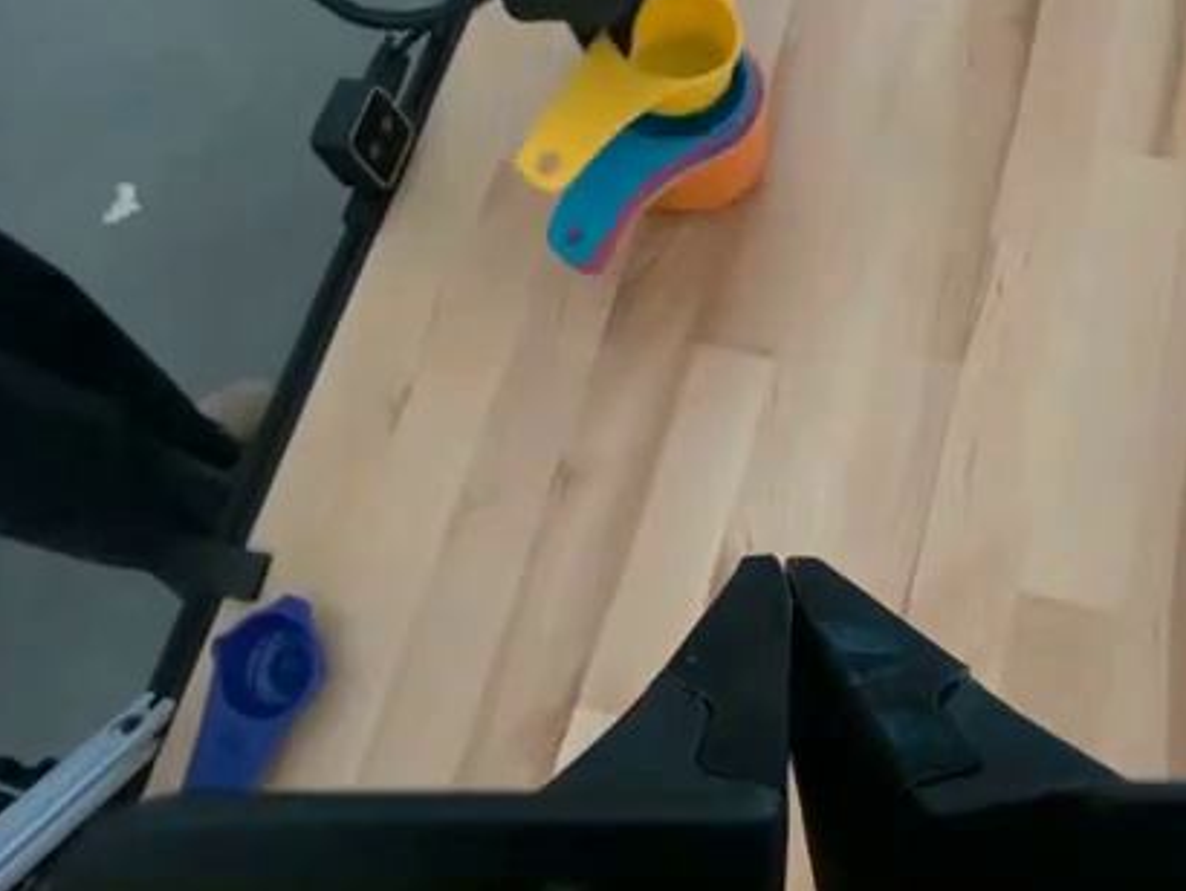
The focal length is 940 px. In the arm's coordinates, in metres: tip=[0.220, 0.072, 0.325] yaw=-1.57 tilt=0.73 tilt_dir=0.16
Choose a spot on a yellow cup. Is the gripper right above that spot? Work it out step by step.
Yellow cup: pixel (672, 76)
Going straight down, the gripper lands at: (828, 735)
Error right in the image: about -0.061 m
Error up in the image: about 0.303 m
Image right, in the arm's axes = (cos(yaw), sin(yaw)) = (cos(-1.57), sin(-1.57)) = (0.001, -1.000)
Image up, in the arm's axes = (-sin(yaw), cos(yaw)) = (1.000, 0.001)
Move = error right * image right + error up * image up = -0.061 * (0.001, -1.000) + 0.303 * (1.000, 0.001) = (0.303, 0.061) m
Goal = tip + move = (0.220, 0.072) + (0.303, 0.061) = (0.523, 0.133) m
Distance to move = sqrt(0.303^2 + 0.061^2) = 0.309 m
Lined up (within 0.02 m)? 0.309 >= 0.02, so no
